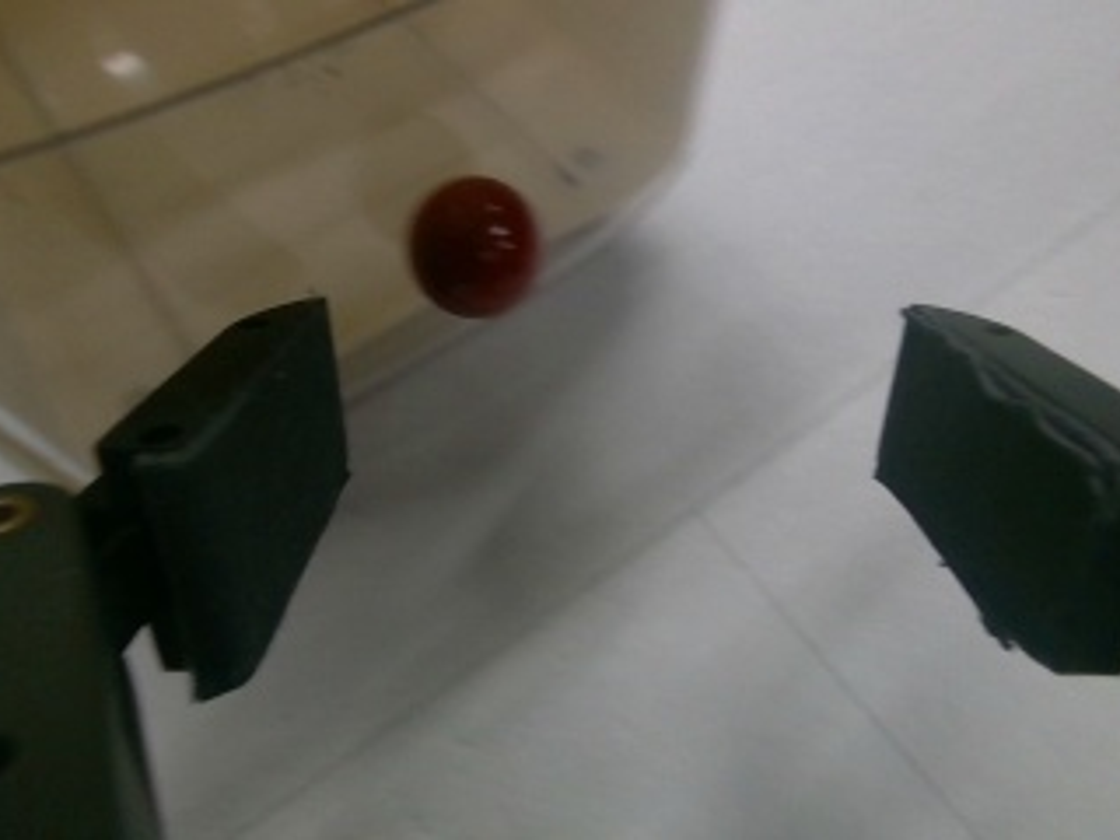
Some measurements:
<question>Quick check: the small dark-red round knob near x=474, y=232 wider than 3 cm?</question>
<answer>no</answer>
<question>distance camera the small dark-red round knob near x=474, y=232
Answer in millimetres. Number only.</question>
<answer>92</answer>
